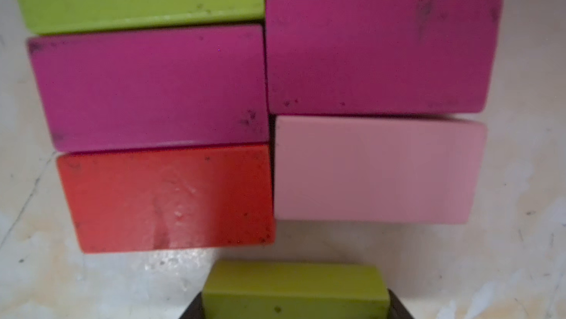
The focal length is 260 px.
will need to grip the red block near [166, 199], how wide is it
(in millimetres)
Around 30 mm across.
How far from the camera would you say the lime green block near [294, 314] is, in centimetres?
The depth is 8.5 cm.
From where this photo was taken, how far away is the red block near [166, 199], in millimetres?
Its depth is about 77 mm.
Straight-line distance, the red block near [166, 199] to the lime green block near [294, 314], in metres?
Straight line: 0.054 m.
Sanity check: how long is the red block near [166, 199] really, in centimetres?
Around 6.1 cm long.
